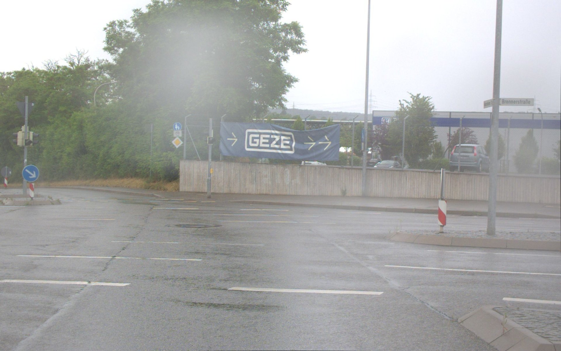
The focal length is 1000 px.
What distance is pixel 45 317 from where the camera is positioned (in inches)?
381

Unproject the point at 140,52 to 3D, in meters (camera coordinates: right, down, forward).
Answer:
(-7.80, -6.70, 56.64)

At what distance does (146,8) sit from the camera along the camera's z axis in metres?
57.3

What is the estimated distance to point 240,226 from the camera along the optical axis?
2348cm

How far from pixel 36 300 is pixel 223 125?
37700 millimetres

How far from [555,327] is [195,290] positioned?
4657 millimetres

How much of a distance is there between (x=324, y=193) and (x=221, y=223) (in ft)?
56.4

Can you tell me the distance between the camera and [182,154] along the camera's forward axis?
49939mm

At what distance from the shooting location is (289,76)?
48.8 meters

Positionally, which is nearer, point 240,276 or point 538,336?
point 538,336

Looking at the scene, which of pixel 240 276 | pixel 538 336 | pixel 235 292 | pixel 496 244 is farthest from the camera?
pixel 496 244

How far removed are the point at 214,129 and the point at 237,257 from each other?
113ft

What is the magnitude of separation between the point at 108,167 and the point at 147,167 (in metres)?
11.6

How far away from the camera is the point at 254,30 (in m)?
49.5

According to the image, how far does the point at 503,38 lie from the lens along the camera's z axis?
779 inches

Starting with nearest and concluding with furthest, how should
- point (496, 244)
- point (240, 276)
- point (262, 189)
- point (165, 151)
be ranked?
point (240, 276) → point (496, 244) → point (262, 189) → point (165, 151)

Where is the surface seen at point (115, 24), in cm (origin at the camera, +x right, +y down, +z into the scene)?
(-959, -860, 5891)

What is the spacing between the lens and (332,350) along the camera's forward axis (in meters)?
8.11

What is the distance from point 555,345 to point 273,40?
4253 cm

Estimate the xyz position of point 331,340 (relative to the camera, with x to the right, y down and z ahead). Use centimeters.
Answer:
(45, 142, 849)

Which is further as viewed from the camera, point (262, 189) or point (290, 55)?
point (290, 55)

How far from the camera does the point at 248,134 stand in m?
44.6

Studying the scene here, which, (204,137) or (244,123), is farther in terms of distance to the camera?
(204,137)
